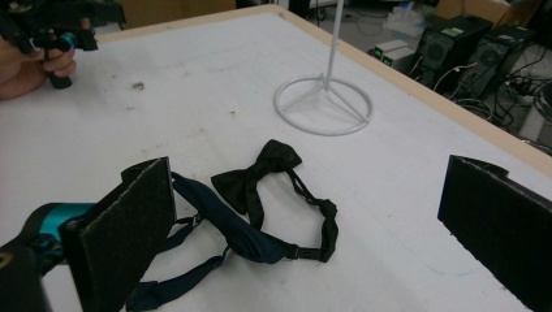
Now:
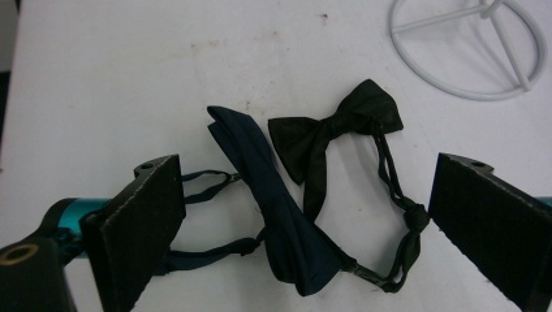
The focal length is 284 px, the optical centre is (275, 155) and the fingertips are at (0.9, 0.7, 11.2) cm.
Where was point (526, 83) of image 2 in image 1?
[366, 119]
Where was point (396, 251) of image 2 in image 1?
[321, 232]
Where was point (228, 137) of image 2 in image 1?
[185, 186]
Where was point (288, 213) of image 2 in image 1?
[239, 223]
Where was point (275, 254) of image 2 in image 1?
[239, 247]
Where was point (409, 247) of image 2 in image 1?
[329, 227]
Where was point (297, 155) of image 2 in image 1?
[236, 192]
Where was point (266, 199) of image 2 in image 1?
[221, 221]
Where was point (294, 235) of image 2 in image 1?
[248, 233]
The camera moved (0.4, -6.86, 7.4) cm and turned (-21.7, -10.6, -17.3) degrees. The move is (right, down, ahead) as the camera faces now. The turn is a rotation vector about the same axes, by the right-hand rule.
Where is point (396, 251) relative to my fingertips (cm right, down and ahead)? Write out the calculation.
In image 1: (321, 232)
Lens distortion: small
Corrected for the turn = (321, 232) rotated by (21.7, 10.6, 17.3) degrees = (365, 143)
Shift in y = 143 - 251 = -108 px
Pixels from centre = 143 - 155 = -12 px
Depth = (focal length * move down - pixels from centre * move ahead) / shift = (284 * (-6.86) - (-12) * 7.4) / (-108) = (-1948.24 - (-88.8)) / (-108) = -1859.44 / (-108) = 17.2 cm
Right of the camera = (x - centre x) * depth / focal length = (396 - 275) * 17.2 / 284 = 7.3 cm
Down from the camera = (y - centre y) * depth / focal length = (251 - 155) * 17.2 / 284 = 5.8 cm
Offset = (right, down, depth) - fingertips = (7.3, 5.8, 17.2) - (0.9, 0.7, 11.2) = (6.4, 5.1, 6.0) cm
Between the fingers? no
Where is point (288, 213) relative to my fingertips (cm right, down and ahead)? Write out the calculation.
In image 1: (239, 223)
Lens distortion: small
Corrected for the turn = (239, 223) rotated by (21.7, 10.6, 17.3) degrees = (290, 110)
Shift in y = 110 - 213 = -103 px
Pixels from centre = 110 - 155 = -45 px
Depth = (focal length * move down - pixels from centre * move ahead) / shift = (284 * (-6.86) - (-45) * 7.4) / (-103) = (-1948.24 - (-333)) / (-103) = -1615.24 / (-103) = 15.7 cm
Right of the camera = (x - centre x) * depth / focal length = (288 - 275) * 15.7 / 284 = 0.7 cm
Down from the camera = (y - centre y) * depth / focal length = (213 - 155) * 15.7 / 284 = 3.2 cm
Offset = (right, down, depth) - fingertips = (0.7, 3.2, 15.7) - (0.9, 0.7, 11.2) = (-0.2, 2.5, 4.5) cm
Between the fingers? no
